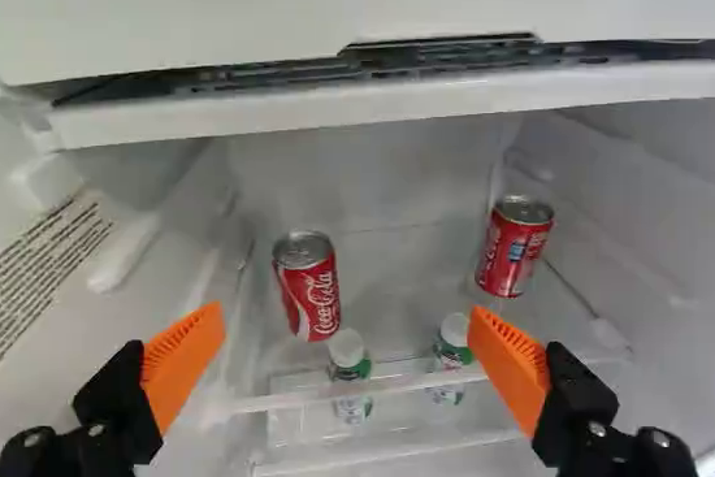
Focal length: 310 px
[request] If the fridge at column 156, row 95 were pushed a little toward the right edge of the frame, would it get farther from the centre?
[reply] no
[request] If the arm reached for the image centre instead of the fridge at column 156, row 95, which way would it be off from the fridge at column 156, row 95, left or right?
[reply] right
